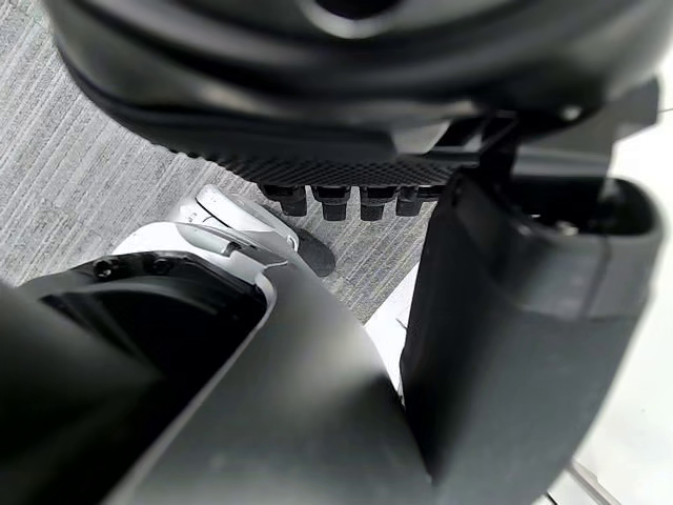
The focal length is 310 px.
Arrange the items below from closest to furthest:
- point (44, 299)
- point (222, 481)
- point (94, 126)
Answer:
point (222, 481) < point (44, 299) < point (94, 126)

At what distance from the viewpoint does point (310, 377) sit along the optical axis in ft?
0.210

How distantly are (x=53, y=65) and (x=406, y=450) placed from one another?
732mm

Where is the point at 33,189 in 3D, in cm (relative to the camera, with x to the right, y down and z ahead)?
(-53.5, -13.3, 51.7)

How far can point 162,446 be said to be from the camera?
4.4 cm

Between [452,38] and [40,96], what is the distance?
723 mm

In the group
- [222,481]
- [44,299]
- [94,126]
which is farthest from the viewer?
[94,126]

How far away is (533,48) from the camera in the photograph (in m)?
0.039

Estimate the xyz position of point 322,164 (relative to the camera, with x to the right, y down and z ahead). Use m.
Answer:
(-0.006, -0.023, 0.070)

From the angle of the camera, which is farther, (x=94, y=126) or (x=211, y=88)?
(x=94, y=126)

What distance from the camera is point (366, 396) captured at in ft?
0.223

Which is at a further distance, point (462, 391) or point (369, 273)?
point (369, 273)

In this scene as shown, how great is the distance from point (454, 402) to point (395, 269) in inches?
23.47

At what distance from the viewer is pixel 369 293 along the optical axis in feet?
2.128

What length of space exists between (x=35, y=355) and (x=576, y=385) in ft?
0.285

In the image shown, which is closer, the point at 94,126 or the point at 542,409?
the point at 542,409

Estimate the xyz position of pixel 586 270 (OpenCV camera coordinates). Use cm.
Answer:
(3.0, 0.0, 3.9)

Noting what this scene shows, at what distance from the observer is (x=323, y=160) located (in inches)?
2.51

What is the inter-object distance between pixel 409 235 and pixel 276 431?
0.604 metres

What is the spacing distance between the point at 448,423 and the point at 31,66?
75.8 centimetres

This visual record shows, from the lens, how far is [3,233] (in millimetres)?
528

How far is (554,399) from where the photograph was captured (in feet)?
0.159

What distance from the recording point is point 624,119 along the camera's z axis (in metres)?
0.045
